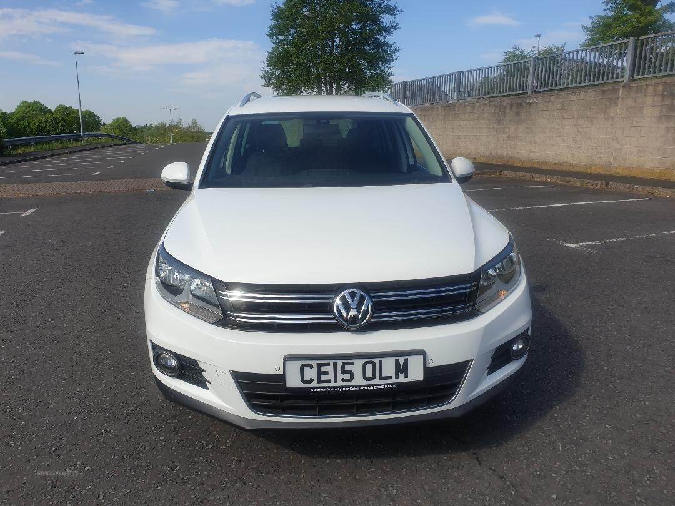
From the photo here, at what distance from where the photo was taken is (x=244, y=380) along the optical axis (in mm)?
2207

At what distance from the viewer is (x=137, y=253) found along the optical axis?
6.20m

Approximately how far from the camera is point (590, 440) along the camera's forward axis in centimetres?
253

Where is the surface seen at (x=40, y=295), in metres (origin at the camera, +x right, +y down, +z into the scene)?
(-2.40, 0.34, 4.70)

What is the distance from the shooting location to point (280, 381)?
85.7 inches

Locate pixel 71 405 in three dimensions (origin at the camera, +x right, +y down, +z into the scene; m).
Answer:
(-1.33, 0.76, 2.90)

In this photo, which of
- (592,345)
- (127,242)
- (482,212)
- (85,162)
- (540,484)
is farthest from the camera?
(85,162)

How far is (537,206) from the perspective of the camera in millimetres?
9016

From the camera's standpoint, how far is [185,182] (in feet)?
11.8

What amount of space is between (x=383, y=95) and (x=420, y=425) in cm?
292

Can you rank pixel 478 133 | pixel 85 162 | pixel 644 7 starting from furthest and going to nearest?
pixel 644 7, pixel 85 162, pixel 478 133

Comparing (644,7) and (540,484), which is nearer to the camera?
(540,484)

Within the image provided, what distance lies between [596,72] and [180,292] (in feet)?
43.2

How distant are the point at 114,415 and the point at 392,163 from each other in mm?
2123

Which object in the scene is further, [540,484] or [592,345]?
[592,345]

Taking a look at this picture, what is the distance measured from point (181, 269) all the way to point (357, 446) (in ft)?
3.48

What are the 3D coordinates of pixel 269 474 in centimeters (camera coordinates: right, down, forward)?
(-27, 89, 233)

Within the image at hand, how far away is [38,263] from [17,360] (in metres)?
2.64

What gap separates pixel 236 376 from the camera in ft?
7.25

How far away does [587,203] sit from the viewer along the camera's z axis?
362 inches

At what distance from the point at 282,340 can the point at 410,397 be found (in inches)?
21.8

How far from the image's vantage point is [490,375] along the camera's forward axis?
2383 mm

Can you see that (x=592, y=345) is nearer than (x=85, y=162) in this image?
Yes
